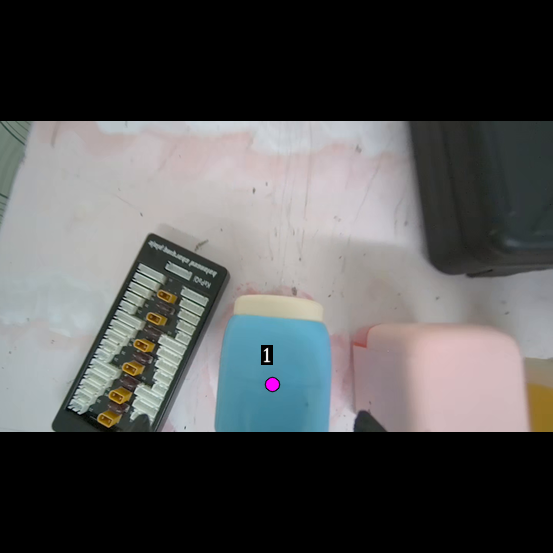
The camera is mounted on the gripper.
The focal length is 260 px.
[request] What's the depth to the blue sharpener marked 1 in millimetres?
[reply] 111
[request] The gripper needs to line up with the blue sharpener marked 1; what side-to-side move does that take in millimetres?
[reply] right by 8
